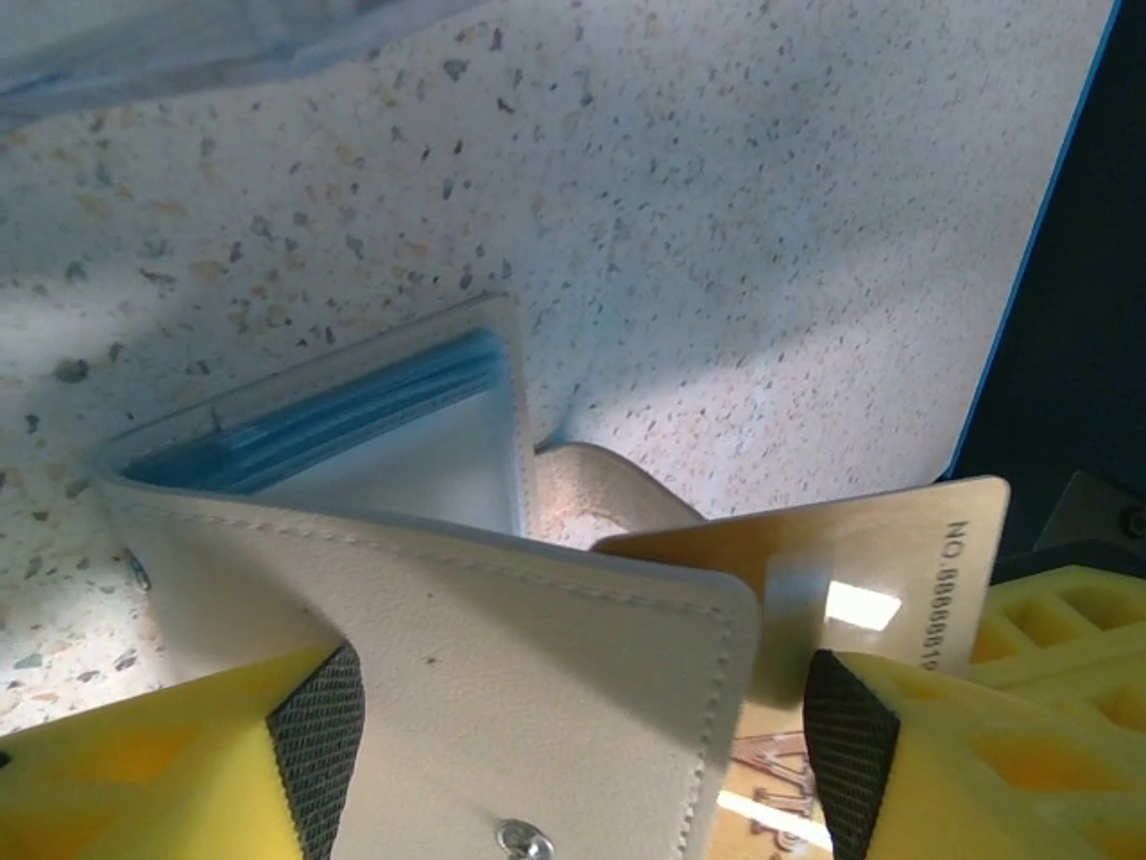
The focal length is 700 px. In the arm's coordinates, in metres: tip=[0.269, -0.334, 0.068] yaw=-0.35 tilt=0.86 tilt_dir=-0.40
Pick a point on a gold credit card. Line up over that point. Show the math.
Gold credit card: pixel (896, 556)
Spot straight below the gripper: (582, 685)
Gap right in the image ≈ 0.029 m
Gap up in the image ≈ 0.019 m
Image right, in the arm's axes = (cos(yaw), sin(yaw)) = (cos(-0.35), sin(-0.35)) = (0.939, -0.343)
Image up, in the arm's axes = (-sin(yaw), cos(yaw)) = (0.343, 0.939)
Move = gap right * image right + gap up * image up = 0.029 * (0.939, -0.343) + 0.019 * (0.343, 0.939) = (0.034, 0.008) m
Target = tip + move = (0.269, -0.334) + (0.034, 0.008) = (0.303, -0.326) m
Length of the move = sqrt(0.034^2 + 0.008^2) = 0.035 m
Lined up before the move (within 0.02 m)? 0.035 >= 0.02, so no
